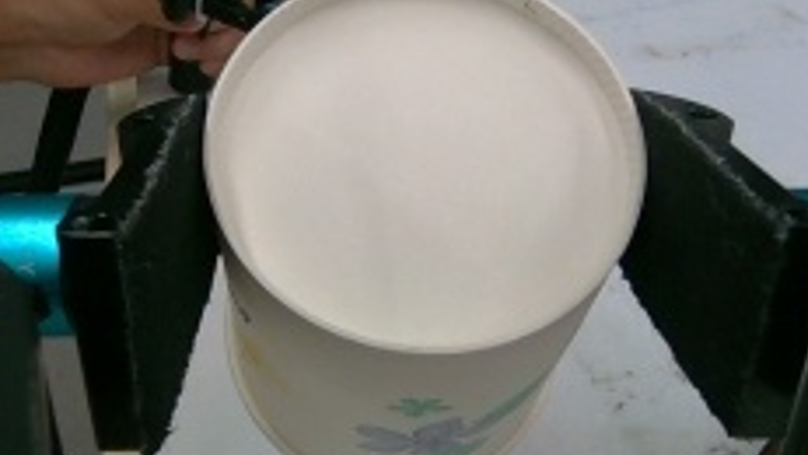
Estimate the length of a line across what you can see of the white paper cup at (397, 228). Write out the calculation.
Physical size ≈ 5.1 cm
Endpoints: (223, 250), (636, 199)
Size in the image = sqrt((636 - 223)^2 + (250 - 199)^2) = 416 px
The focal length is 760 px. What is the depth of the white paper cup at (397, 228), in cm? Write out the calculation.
Depth = focal length * physical size / size in the image = 760 * 5.1 / 416 = 9.3 cm
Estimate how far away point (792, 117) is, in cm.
35.7
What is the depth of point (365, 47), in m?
0.106
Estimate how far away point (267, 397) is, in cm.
11.8
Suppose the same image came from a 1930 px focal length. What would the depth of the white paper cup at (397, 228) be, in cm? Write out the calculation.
Depth = focal length * physical size / size in the image = 1930 * 5.1 / 416 = 23.7 cm
